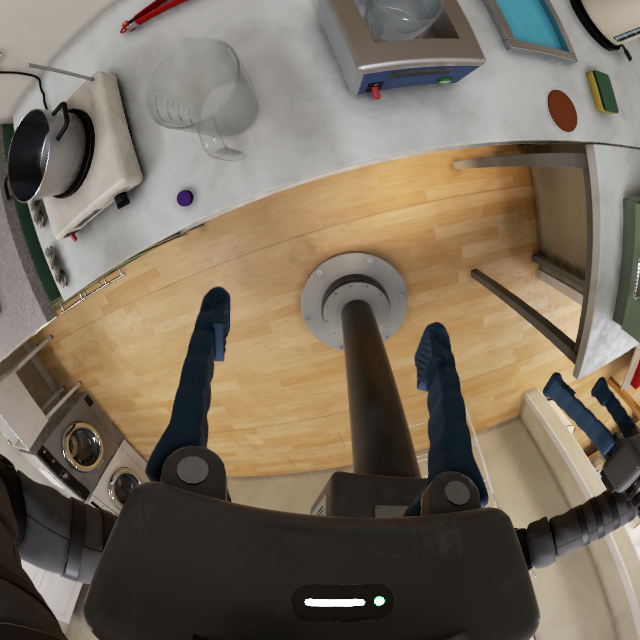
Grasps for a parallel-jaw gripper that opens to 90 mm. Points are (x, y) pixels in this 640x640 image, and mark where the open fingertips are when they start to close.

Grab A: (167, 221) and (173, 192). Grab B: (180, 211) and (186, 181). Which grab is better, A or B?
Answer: B

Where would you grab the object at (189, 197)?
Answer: [[185, 183], [187, 212]]

